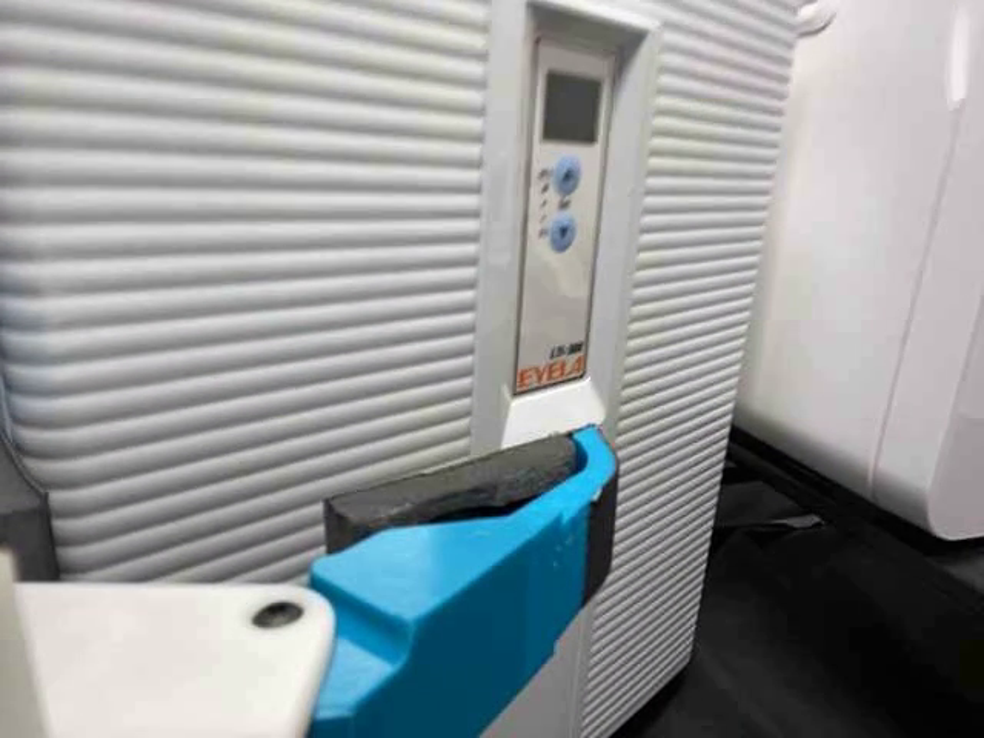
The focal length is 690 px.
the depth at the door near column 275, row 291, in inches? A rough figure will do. The depth is 7 in.
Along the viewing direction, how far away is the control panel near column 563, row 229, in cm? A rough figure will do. I'd say 24 cm.
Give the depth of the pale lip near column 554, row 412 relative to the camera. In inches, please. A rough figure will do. It's 10 in away.
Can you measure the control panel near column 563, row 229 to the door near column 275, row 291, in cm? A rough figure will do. ~11 cm
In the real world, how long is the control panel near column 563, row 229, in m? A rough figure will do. 0.11 m, roughly.
